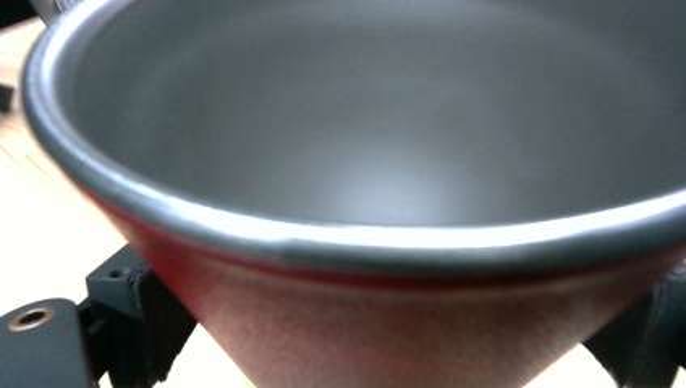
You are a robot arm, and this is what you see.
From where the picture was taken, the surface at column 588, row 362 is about 13.7 cm away.
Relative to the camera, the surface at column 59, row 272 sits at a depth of 18.3 cm.
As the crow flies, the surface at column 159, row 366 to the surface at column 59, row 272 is 15.5 cm.
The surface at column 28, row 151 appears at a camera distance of 25.3 cm.
